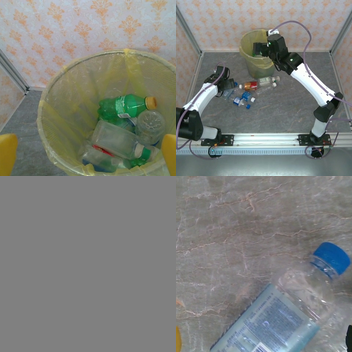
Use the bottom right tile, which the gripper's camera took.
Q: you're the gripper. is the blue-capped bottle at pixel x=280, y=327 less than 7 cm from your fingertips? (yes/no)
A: yes
